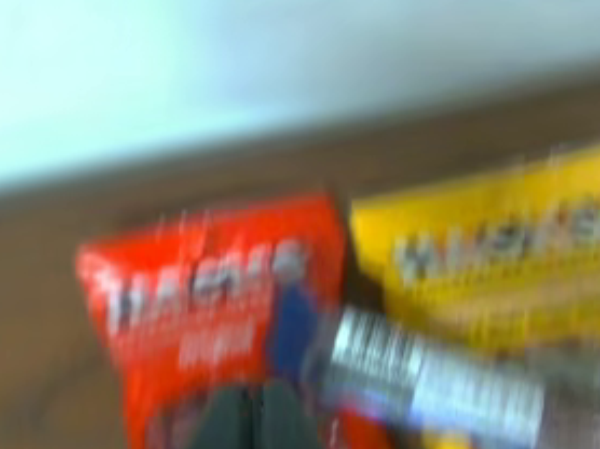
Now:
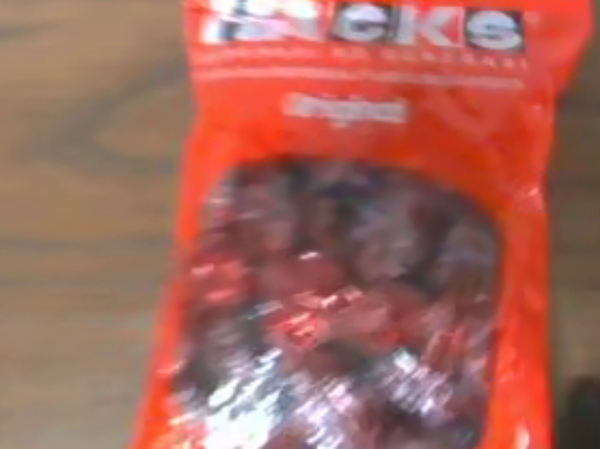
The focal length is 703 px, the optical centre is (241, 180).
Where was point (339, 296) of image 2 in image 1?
out of view
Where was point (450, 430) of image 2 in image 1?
out of view
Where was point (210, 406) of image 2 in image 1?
out of view
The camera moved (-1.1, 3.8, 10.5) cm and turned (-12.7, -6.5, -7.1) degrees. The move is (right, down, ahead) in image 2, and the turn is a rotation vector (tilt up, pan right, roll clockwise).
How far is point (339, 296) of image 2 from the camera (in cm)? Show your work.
Same point in image 1: out of view, so can't triangulate
Estimated depth ≈ 17.1 cm
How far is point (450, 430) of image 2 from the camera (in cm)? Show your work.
Same point in image 1: out of view, so can't triangulate
Estimated depth ≈ 16.2 cm
